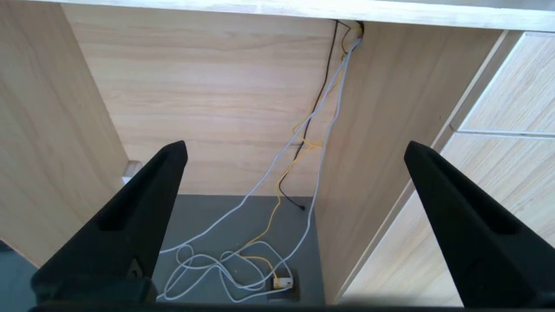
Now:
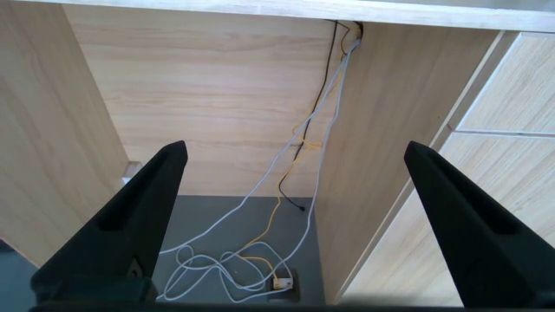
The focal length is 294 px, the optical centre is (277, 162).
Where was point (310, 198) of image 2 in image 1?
[311, 198]
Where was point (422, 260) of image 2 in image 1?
[423, 260]
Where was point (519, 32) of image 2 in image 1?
[522, 32]
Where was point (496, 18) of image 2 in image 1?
[500, 18]
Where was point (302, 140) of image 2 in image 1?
[302, 140]
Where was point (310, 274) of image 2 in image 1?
[310, 273]
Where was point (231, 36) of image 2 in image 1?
[231, 35]
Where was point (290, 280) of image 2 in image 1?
[290, 279]
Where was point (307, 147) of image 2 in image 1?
[307, 147]
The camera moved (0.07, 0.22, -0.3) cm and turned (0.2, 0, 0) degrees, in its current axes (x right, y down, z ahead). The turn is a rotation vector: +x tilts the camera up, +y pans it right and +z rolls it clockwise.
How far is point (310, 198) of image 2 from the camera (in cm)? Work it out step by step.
In image 1: (311, 198)
Lens distortion: small
Corrected for the turn = (311, 198) rotated by (-0.2, 0, 0) degrees = (311, 199)
Parallax in x = 311 - 310 = 1 px, too small to triangulate
Depth by eye ≈ 129.6 cm
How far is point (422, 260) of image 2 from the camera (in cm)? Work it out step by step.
In image 1: (423, 260)
Lens distortion: small
Corrected for the turn = (423, 260) rotated by (-0.2, 0, 0) degrees = (423, 261)
Parallax in x = 423 - 422 = 1 px, too small to triangulate
Depth by eye ≈ 64.6 cm
